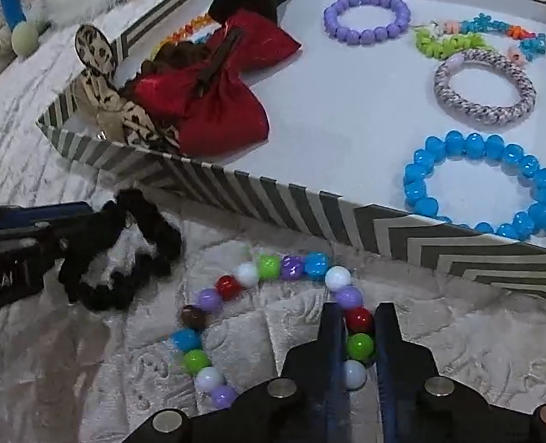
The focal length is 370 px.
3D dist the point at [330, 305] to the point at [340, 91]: 0.12 meters.
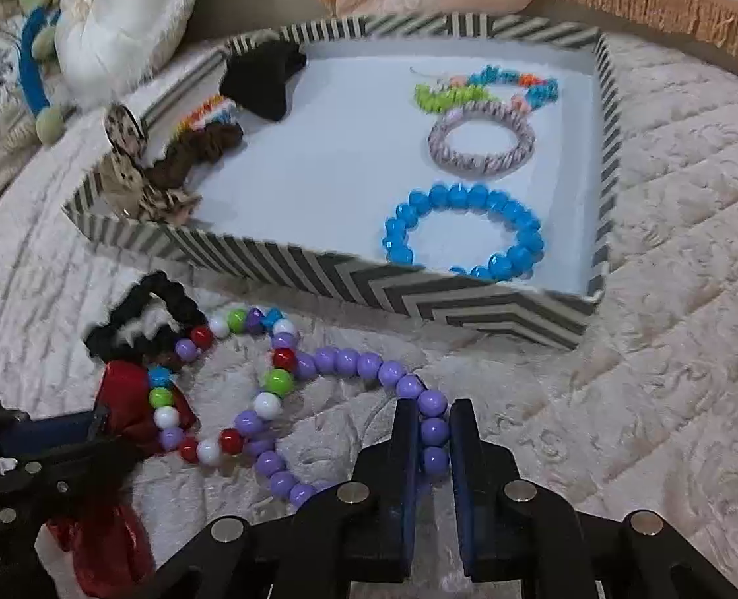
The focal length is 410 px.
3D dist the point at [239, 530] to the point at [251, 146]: 0.24 meters.
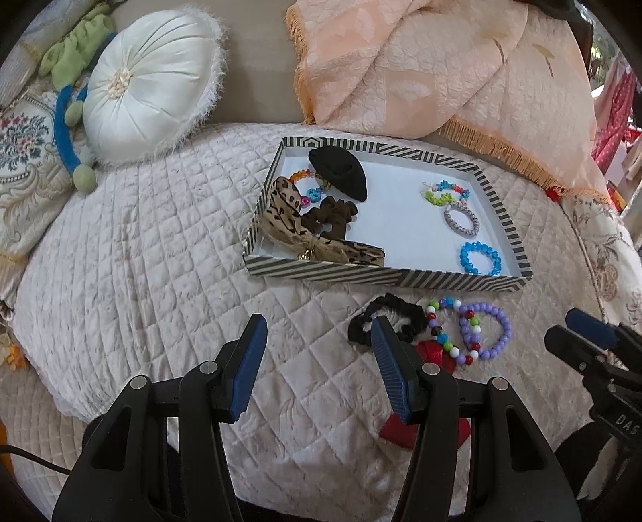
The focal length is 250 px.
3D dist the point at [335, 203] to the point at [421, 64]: 0.34 meters.
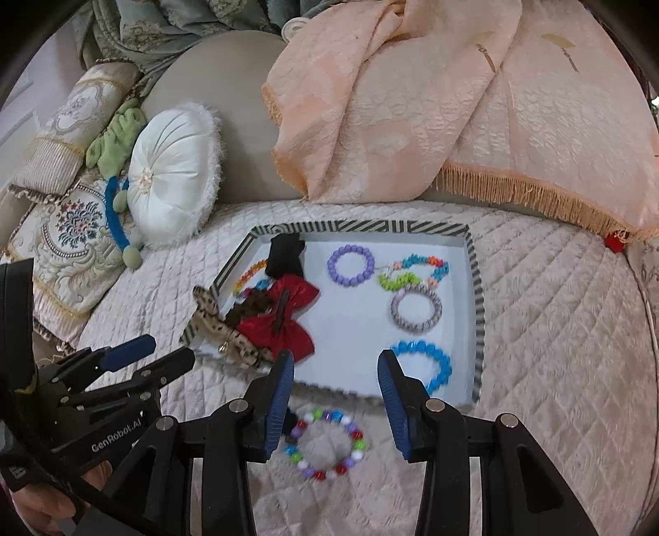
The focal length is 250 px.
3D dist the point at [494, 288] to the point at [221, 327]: 0.33 meters.
